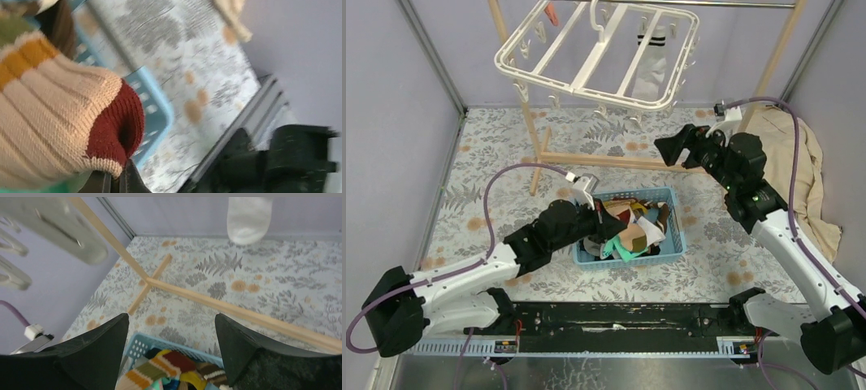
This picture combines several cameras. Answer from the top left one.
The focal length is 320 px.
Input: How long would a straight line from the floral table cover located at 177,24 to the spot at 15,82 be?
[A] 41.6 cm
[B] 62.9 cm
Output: A
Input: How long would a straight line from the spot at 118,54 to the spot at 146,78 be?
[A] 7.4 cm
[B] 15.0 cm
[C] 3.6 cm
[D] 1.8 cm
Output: C
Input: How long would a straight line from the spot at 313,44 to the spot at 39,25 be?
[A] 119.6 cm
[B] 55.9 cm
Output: B
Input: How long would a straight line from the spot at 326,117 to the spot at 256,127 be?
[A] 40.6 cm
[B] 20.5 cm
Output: B
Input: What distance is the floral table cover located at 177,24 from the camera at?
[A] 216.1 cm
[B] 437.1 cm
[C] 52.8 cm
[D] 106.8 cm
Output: C
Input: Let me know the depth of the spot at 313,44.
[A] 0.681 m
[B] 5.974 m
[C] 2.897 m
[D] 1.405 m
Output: A
